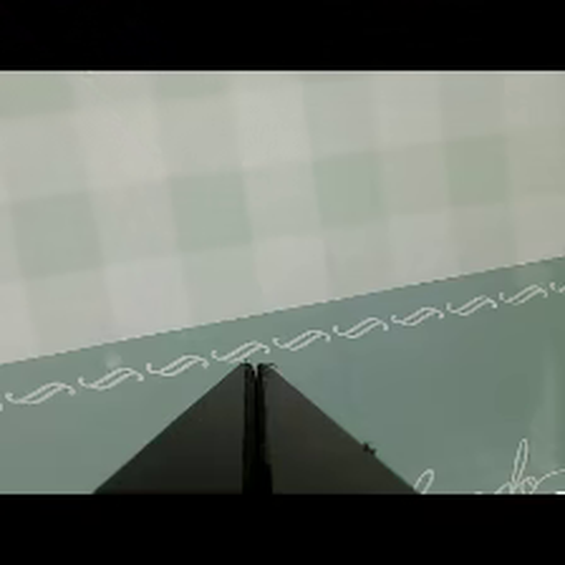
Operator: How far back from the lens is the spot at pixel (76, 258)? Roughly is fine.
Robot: 30 cm.
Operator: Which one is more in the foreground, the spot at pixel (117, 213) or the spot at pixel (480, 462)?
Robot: The spot at pixel (117, 213).
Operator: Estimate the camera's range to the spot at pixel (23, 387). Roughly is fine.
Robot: 30 cm.
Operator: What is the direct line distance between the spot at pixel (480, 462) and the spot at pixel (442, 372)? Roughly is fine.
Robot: 6 cm.
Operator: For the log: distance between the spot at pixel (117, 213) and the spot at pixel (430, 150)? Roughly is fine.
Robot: 17 cm.
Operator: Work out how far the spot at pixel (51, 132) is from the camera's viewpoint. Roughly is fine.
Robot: 29 cm.
